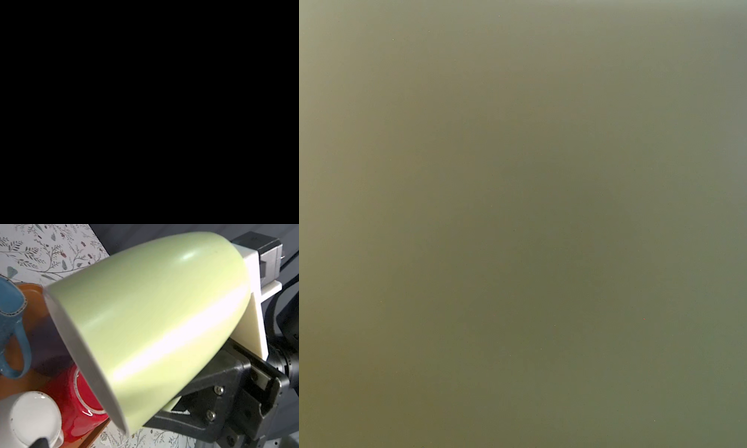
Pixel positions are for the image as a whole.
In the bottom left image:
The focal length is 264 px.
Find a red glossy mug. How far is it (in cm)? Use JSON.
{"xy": [81, 408], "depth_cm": 32.2}
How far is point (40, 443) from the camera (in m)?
0.088
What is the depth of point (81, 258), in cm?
68.9
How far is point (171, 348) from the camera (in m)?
0.119
